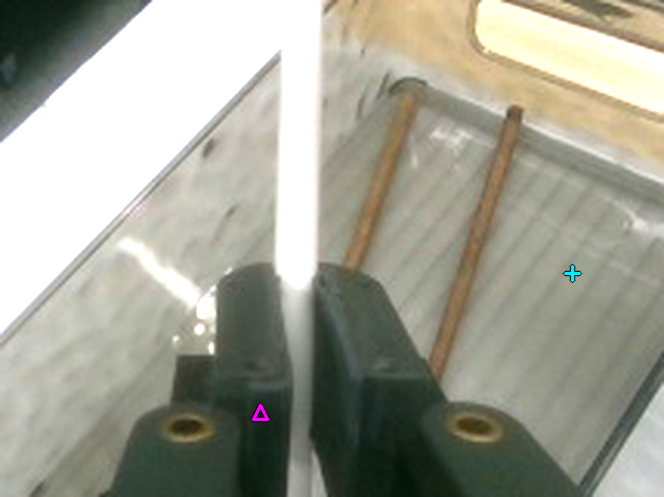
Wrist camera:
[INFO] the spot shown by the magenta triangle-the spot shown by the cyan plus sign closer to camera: the spot shown by the magenta triangle
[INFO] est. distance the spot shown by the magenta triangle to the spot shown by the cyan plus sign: 22 centimeters
